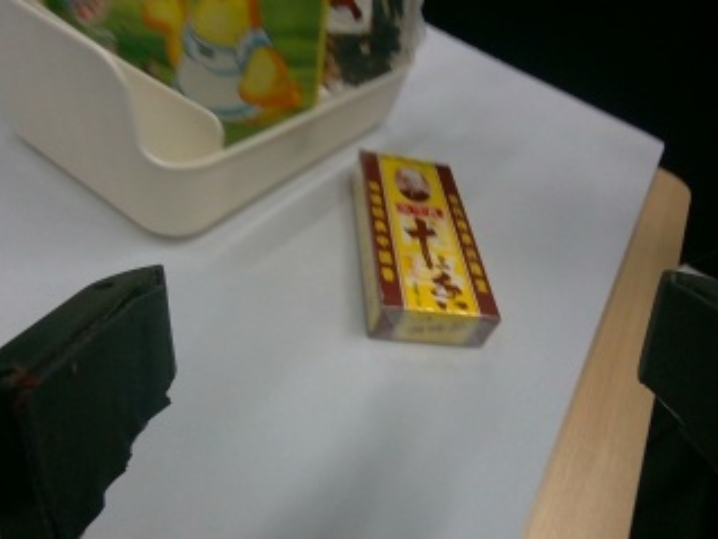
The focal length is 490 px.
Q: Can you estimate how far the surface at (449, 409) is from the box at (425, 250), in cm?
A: 7.7 cm
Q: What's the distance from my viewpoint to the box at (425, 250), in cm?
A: 24.1 cm
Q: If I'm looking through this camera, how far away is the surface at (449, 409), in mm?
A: 211 mm
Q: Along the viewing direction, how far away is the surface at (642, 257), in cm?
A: 34.2 cm
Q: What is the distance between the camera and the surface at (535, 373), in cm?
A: 23.7 cm
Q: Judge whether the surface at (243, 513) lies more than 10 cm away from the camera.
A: yes
